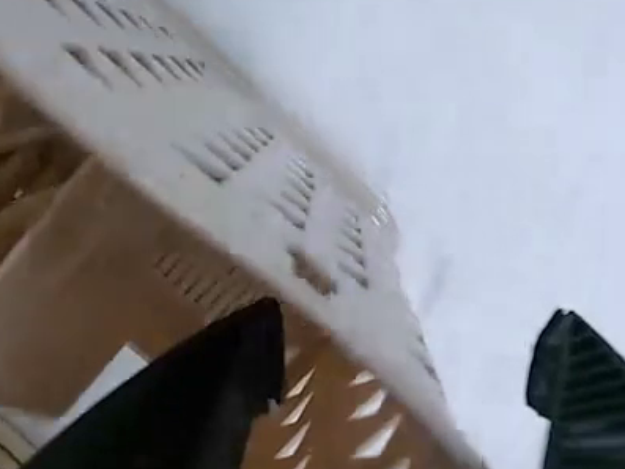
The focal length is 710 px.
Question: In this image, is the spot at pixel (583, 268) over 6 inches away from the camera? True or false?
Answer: true

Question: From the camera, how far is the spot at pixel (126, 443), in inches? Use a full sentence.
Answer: The range from the camera to the spot at pixel (126, 443) is 3.8 inches.

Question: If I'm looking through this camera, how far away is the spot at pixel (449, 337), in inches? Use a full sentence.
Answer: The picture puts the spot at pixel (449, 337) at a depth of 10.2 inches.

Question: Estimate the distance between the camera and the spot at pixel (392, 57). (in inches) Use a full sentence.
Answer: Measured from the camera, the spot at pixel (392, 57) is 9.8 inches away.

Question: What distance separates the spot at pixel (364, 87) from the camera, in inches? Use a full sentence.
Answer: The spot at pixel (364, 87) is at a depth of 9.8 inches.

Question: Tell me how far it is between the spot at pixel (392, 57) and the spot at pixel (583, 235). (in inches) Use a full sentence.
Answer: Between the spot at pixel (392, 57) and the spot at pixel (583, 235), the distance is 3.8 inches.

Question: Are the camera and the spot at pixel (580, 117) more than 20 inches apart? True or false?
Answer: false

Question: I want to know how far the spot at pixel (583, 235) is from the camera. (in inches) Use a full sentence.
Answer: The depth of the spot at pixel (583, 235) is 10.3 inches.

